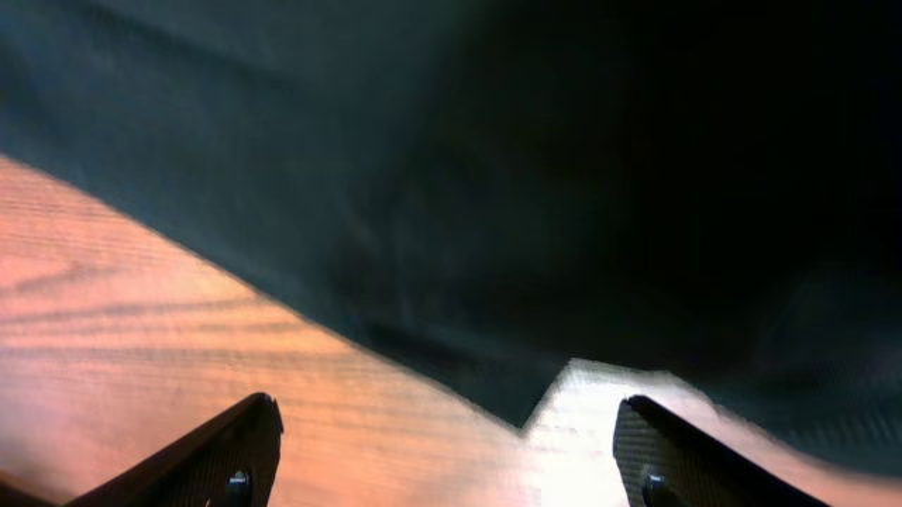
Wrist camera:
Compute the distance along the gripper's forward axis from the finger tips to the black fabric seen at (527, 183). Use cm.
3.3 cm
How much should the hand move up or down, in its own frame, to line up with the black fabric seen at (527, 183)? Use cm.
up by 4.1 cm
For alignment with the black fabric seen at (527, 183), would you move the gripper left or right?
right
